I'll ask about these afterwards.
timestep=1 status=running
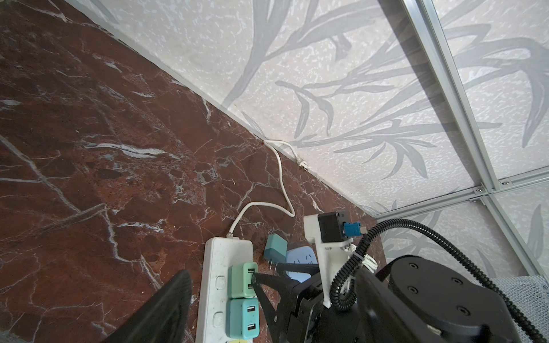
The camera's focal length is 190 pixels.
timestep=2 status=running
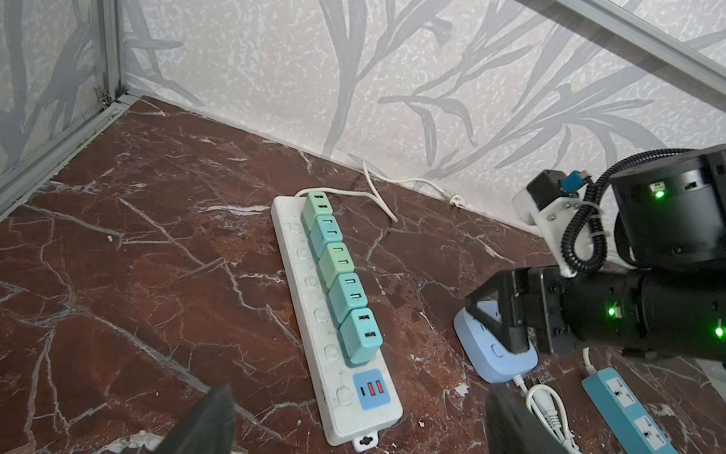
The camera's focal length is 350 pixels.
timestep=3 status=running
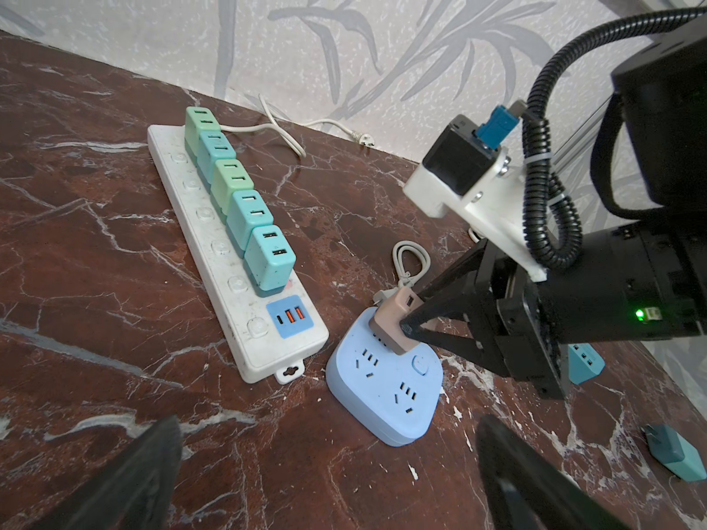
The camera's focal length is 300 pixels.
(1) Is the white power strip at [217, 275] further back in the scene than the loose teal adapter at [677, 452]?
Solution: No.
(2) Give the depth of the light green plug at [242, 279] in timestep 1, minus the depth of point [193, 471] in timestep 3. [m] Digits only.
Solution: 0.076
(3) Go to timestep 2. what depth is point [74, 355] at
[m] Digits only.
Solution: 0.317
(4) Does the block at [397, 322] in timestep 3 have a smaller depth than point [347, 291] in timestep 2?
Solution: Yes.
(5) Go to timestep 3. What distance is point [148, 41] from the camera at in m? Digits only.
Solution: 0.434
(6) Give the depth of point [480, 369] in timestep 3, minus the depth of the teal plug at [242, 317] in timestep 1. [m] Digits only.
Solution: 0.128
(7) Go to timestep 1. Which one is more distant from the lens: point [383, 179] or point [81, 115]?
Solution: point [383, 179]
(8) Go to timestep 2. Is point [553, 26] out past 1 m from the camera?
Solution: No.
